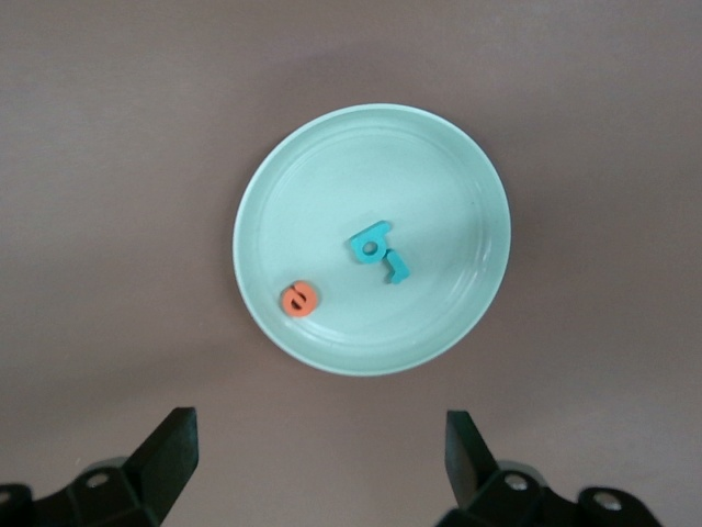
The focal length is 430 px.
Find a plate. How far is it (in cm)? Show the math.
Location: (364, 165)
Endpoints: (233, 239), (509, 239)
Span in the image = 509 − 233 = 276 px
Real span ≈ 19.7 cm
Distance = focal length × real span / span in the image = 430 × 19.7 / 276 = 30.7 cm
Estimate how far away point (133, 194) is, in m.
0.289
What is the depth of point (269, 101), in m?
0.282
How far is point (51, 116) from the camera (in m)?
0.267
